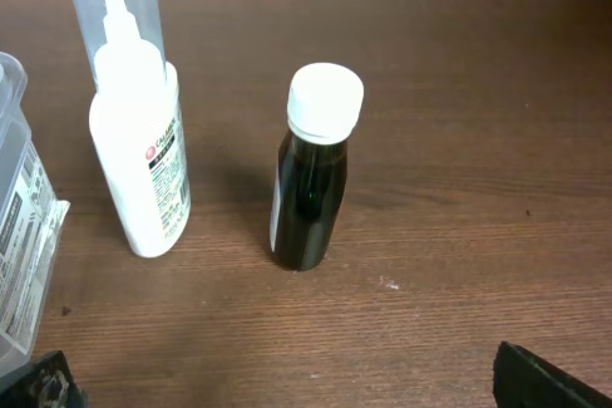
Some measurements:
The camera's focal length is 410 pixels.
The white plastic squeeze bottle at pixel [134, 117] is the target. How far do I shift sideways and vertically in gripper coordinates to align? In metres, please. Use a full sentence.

In the gripper's own frame, pointing the fingers straight at the white plastic squeeze bottle at pixel [134, 117] calls for a shift of 0.055 m to the left and 0.042 m up.

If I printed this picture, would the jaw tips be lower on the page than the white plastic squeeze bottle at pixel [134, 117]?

Yes.

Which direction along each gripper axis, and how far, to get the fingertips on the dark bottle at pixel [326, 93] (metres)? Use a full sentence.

Along the gripper's own axes, the dark bottle at pixel [326, 93] is offset from the fingertips by 0.024 m to the right, 0.051 m up and 0.098 m forward.

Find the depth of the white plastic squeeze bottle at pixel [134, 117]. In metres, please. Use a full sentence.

The z-distance from the camera to the white plastic squeeze bottle at pixel [134, 117] is 0.168 m.

